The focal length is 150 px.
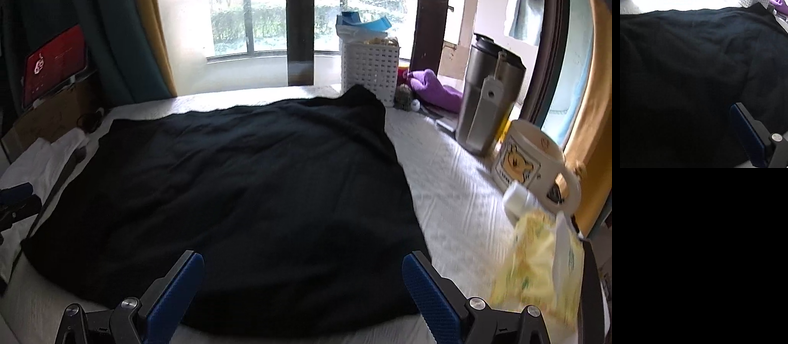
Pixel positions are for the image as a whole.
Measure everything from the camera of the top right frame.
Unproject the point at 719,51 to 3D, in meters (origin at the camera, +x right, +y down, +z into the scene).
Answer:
(0.030, -0.060, 0.286)

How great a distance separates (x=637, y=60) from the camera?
0.208 m

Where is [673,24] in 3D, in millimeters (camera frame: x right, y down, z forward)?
(-63, -126, 305)

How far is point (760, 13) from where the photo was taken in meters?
0.440

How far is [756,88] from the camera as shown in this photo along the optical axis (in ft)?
0.828

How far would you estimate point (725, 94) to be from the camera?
0.731 feet

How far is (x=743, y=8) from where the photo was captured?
44.0 cm

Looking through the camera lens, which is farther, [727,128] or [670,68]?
[670,68]

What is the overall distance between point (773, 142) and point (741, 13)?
393 millimetres

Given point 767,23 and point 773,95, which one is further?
point 767,23

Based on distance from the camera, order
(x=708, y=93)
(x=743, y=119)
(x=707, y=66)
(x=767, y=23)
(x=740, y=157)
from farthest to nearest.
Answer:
(x=767, y=23) → (x=707, y=66) → (x=708, y=93) → (x=740, y=157) → (x=743, y=119)

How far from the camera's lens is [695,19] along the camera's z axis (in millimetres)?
334

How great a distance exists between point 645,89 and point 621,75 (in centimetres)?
4.2

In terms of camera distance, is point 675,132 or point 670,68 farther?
point 670,68

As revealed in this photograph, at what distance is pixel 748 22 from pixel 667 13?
210mm

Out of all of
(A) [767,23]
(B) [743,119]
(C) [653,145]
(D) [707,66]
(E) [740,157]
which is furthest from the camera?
(A) [767,23]

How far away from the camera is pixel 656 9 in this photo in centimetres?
34.9

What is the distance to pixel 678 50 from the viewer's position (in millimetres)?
254

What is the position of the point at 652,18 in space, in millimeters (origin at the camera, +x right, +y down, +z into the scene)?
(-111, -142, 299)

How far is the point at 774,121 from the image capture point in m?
0.210

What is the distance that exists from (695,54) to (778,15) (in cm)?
45.8

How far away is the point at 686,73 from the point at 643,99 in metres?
0.076

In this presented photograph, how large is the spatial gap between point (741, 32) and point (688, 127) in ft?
0.816
